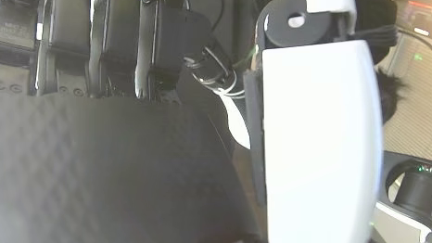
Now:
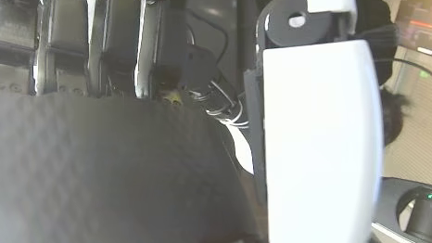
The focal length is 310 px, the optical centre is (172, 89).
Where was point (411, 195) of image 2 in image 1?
[401, 168]
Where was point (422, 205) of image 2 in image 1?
[412, 178]
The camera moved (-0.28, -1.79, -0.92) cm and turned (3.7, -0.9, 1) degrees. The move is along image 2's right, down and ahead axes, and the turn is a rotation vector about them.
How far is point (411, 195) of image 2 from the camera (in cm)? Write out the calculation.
Same point in image 1: (401, 168)
Lens distortion: too large to triangulate
Depth by eye ~ 49.6 cm
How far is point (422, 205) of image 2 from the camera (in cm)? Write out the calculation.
Same point in image 1: (412, 178)
Lens distortion: too large to triangulate
Depth by eye ~ 47.1 cm
